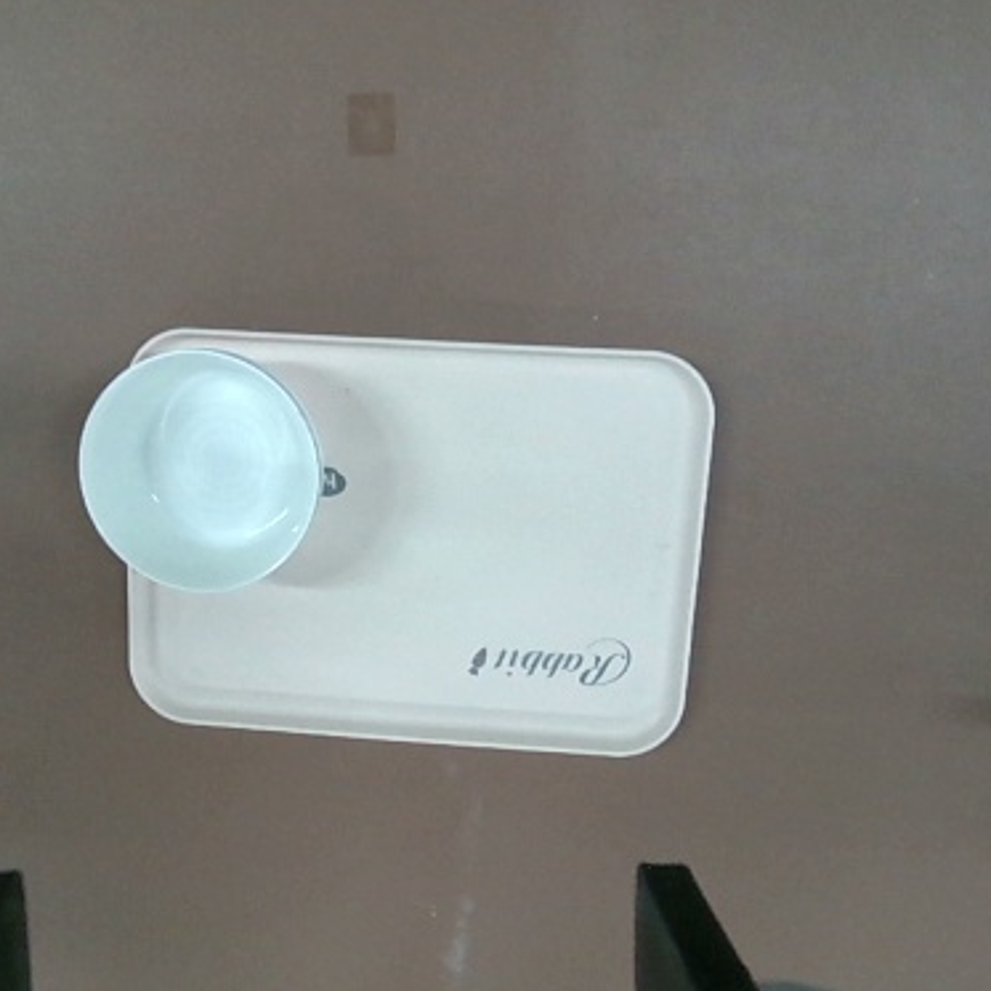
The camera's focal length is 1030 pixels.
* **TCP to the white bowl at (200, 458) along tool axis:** 38.1 centimetres
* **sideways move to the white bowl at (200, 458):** Left 9.5 centimetres
